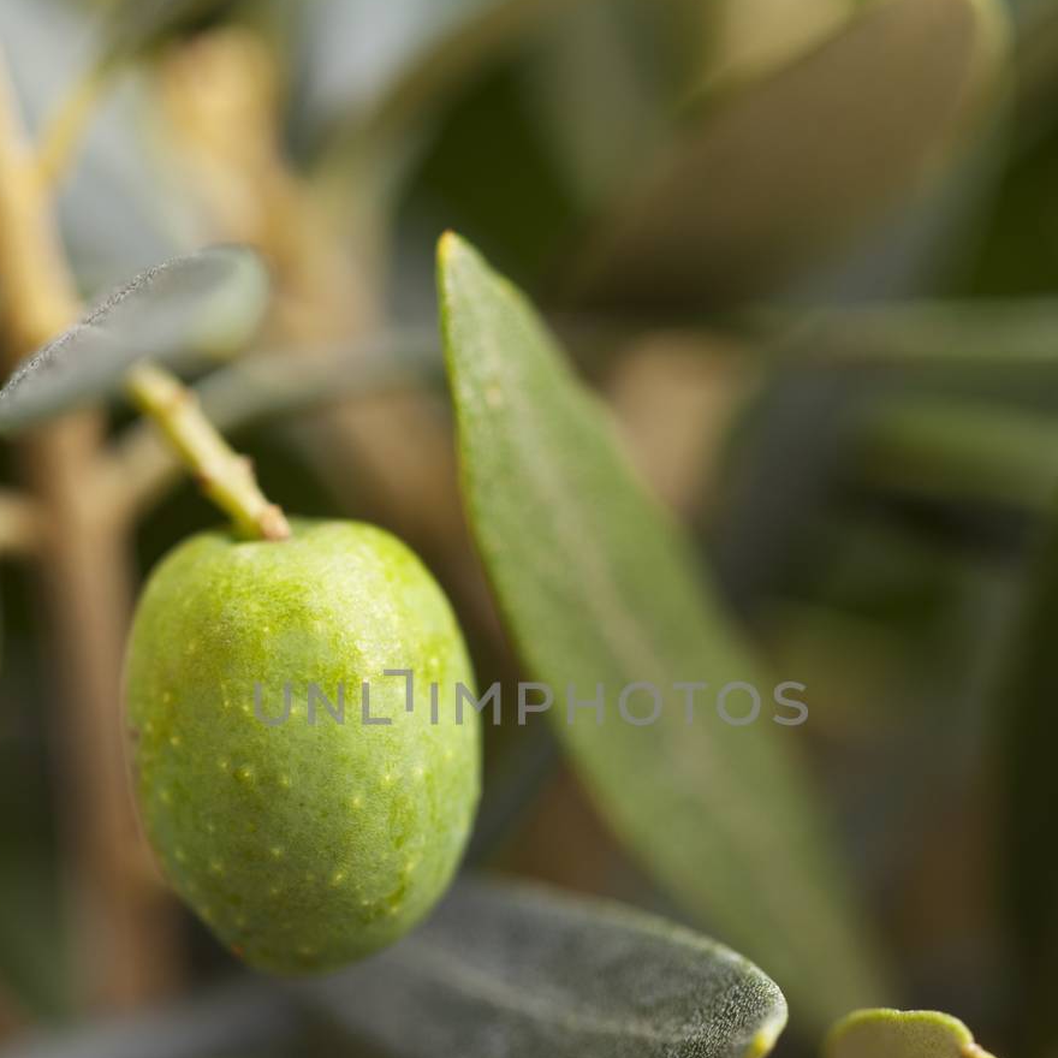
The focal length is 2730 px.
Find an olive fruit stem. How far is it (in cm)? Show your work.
Pixel: (206, 452)
Edges: (135, 366), (279, 540)
Size in the image = sqrt((279 - 135)**2 + (540 - 366)**2) = 226 px
True size ~ 1.1 cm
Distance = focal length * true size / size in the image = 2730 * 1.1 / 226 = 13.3 cm
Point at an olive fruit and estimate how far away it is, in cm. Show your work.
Pixel: (302, 741)
Edges: (275, 544), (330, 963)
Size in the image = sqrt((330 - 275)**2 + (963 - 544)**2) = 423 px
True size ~ 1.9 cm
Distance = focal length * true size / size in the image = 2730 * 1.9 / 423 = 12.3 cm
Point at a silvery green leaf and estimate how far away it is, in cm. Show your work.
Pixel: (625, 636)
Edges: (441, 255), (827, 1011)
Size in the image = sqrt((827 - 441)**2 + (1011 - 255)**2) = 849 px
True size ~ 4.6 cm
Distance = focal length * true size / size in the image = 2730 * 4.6 / 849 = 14.8 cm
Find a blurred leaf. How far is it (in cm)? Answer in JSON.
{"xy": [452, 1020], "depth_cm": 14.1}
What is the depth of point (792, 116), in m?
0.16
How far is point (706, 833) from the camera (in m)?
0.15
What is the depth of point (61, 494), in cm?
16.0
